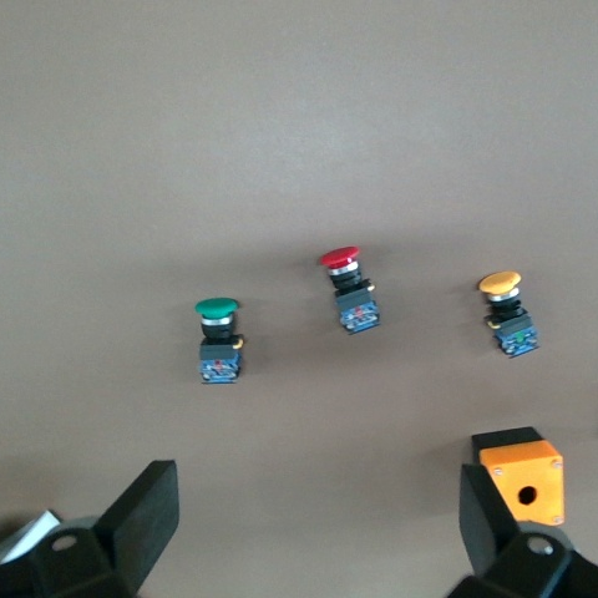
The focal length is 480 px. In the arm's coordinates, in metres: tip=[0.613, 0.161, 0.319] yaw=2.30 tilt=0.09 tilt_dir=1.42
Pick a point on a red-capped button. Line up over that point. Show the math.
Red-capped button: at (343, 256)
Going straight down, the gripper lands at: (323, 302)
Offset right in the image ≈ 0.019 m
Offset up in the image ≈ 0.049 m
Image right, in the arm's axes = (cos(yaw), sin(yaw)) = (cos(2.30), sin(2.30)) = (-0.666, 0.746)
Image up, in the arm's axes = (-sin(yaw), cos(yaw)) = (-0.746, -0.666)
Move = offset right · image right + offset up · image up = 0.019 · (-0.666, 0.746) + 0.049 · (-0.746, -0.666) = (-0.049, -0.018) m
Target = tip + move = (0.613, 0.161) + (-0.049, -0.018) = (0.564, 0.143) m
Distance to move = √((-0.049)² + (-0.018)²) = 0.052 m
Lined up already (within 0.02 m)? 0.052 ≥ 0.02, so no
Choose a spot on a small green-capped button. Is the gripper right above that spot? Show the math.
Small green-capped button: at (218, 308)
Going straight down, the gripper lands at: (323, 302)
Offset right in the image ≈ -0.098 m
Offset up in the image ≈ 0.002 m
Image right, in the arm's axes = (cos(yaw), sin(yaw)) = (cos(2.30), sin(2.30)) = (-0.666, 0.746)
Image up, in the arm's axes = (-sin(yaw), cos(yaw)) = (-0.746, -0.666)
Move = offset right · image right + offset up · image up = -0.098 · (-0.666, 0.746) + 0.002 · (-0.746, -0.666) = (0.064, -0.074) m
Target = tip + move = (0.613, 0.161) + (0.064, -0.074) = (0.677, 0.087) m
Distance to move = √(0.064² + (-0.074)²) = 0.098 m
Lined up (within 0.02 m)? 0.098 ≥ 0.02, so no
